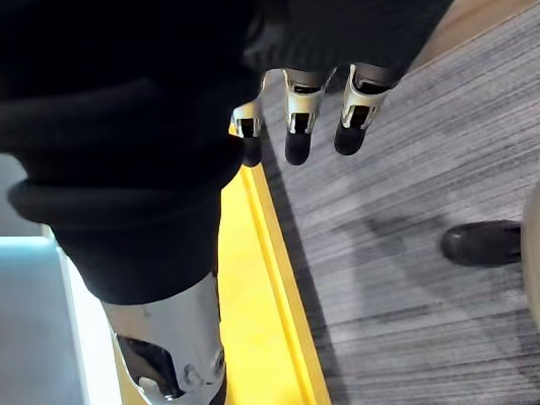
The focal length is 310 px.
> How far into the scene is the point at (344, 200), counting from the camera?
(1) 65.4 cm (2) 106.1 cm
(1)
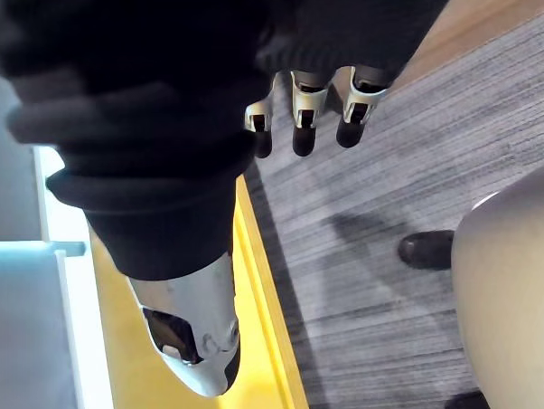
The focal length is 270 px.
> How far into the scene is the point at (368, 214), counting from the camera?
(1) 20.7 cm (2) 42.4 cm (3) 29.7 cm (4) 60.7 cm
(4)
